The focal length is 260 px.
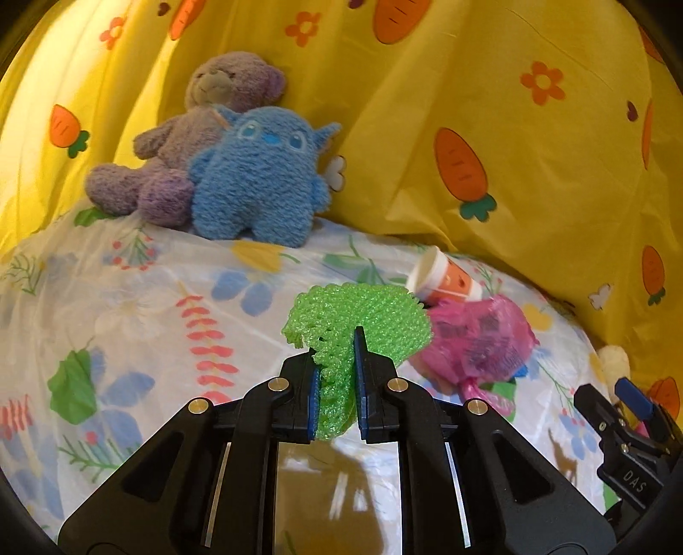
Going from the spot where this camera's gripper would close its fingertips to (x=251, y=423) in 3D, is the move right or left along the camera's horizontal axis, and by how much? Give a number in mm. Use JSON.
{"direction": "left", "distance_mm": 23}

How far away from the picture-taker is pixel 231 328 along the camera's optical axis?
0.725 ft

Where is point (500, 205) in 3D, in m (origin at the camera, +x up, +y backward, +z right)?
(0.114, -0.372, 0.277)

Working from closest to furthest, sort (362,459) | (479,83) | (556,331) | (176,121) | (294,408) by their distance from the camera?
1. (294,408)
2. (362,459)
3. (479,83)
4. (556,331)
5. (176,121)

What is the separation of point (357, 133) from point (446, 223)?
0.22 metres

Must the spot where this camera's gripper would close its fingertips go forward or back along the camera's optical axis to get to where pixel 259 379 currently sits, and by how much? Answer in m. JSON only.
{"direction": "forward", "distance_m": 0.058}

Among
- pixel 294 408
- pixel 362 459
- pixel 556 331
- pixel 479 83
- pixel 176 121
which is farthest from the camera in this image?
pixel 176 121

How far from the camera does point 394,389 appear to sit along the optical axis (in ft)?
0.24

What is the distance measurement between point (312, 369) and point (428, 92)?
12.63 inches

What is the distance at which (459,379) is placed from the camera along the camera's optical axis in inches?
8.07

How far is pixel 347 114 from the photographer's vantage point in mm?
352

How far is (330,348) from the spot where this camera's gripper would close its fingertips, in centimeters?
2.2

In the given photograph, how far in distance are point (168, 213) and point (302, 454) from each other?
303 mm

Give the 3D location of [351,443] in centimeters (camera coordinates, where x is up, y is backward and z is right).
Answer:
(-12.6, -16.2, 1.0)

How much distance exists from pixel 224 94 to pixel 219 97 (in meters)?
0.01

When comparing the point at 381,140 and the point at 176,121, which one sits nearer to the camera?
the point at 381,140

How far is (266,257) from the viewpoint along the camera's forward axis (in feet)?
0.98

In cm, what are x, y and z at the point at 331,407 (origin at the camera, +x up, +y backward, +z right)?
(-5.6, -9.7, -0.3)

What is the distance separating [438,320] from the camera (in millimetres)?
217

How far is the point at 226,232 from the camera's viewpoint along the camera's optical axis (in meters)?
0.31

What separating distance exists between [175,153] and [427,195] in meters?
0.45

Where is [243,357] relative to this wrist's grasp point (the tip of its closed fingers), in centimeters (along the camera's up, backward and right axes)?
(-3.7, -7.1, -7.9)

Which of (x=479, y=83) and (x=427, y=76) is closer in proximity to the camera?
(x=427, y=76)

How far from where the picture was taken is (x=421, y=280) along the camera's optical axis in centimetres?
29.3

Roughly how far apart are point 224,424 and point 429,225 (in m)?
0.40

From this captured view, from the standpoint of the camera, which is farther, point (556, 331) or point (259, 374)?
point (556, 331)

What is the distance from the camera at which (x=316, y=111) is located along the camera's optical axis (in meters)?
0.36
